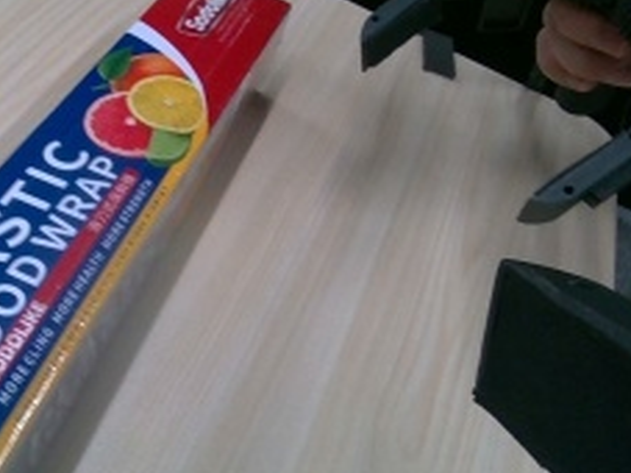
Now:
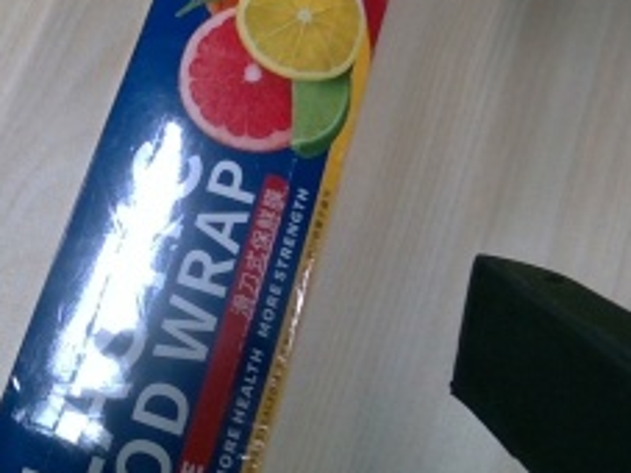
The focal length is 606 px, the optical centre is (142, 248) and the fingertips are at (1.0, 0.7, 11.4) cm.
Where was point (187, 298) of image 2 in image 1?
[61, 217]
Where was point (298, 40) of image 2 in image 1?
[162, 111]
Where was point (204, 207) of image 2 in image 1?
[83, 176]
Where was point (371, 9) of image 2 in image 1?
[211, 111]
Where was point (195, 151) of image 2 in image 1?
[85, 150]
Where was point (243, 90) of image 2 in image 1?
[123, 127]
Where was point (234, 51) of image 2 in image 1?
[122, 110]
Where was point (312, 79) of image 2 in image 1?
[166, 130]
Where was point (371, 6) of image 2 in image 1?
[211, 110]
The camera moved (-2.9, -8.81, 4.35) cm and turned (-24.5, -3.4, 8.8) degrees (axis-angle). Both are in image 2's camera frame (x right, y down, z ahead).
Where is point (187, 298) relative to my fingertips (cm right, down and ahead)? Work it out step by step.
Same point in image 1: (61, 217)
Lens distortion: small
Corrected for the turn = (61, 217) rotated by (24.5, 3.4, -8.8) degrees = (64, -52)
Parallax in y = -52 - 298 = -350 px
Pixels from centre = -52 - 248 = -300 px
Depth = (focal length * move down - pixels from centre * move ahead) / parallax = (606 * (-8.81) - (-300) * 4.35) / (-350) = (-5338.86 - (-1305)) / (-350) = -4033.86 / (-350) = 11.5 cm
Right of the camera = (x - centre x) * depth / focal length = (187 - 142) * 11.5 / 606 = 0.9 cm
Down from the camera = (y - centre y) * depth / focal length = (298 - 248) * 11.5 / 606 = 0.9 cm
From the fingertips = (right, down, depth) - fingertips = (0.9, 0.9, 11.5) - (1.0, 0.7, 11.4) = (-0.1, 0.2, 0.1) cm
Between the fingers? yes
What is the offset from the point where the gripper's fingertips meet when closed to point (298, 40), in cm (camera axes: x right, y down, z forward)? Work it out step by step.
Same point in image 1: (162, 111)
Lens distortion: small
Corrected for the turn = (162, 111) rotated by (24.5, 3.4, -8.8) degrees = (158, -218)
Parallax in y = -218 - 40 = -258 px
Pixels from centre = -218 - 248 = -466 px
Depth = (focal length * move down - pixels from centre * move ahead) / parallax = (606 * (-8.81) - (-466) * 4.35) / (-258) = (-5338.86 - (-2027.1)) / (-258) = -3311.76 / (-258) = 12.8 cm
Right of the camera = (x - centre x) * depth / focal length = (298 - 142) * 12.8 / 606 = 3.3 cm
Down from the camera = (y - centre y) * depth / focal length = (40 - 248) * 12.8 / 606 = -4.4 cm
From the fingertips = (right, down, depth) - fingertips = (3.3, -4.4, 12.8) - (1.0, 0.7, 11.4) = (2.3, -5.1, 1.4) cm
Between the fingers? no
